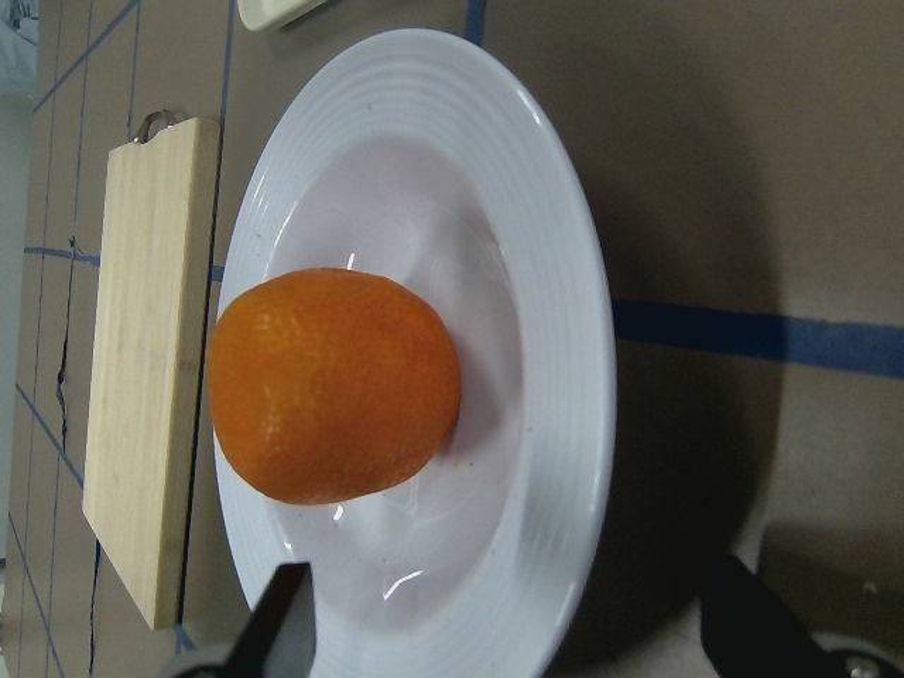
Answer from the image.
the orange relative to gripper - 2 inches to the left / 2 inches up / 1 inch forward.
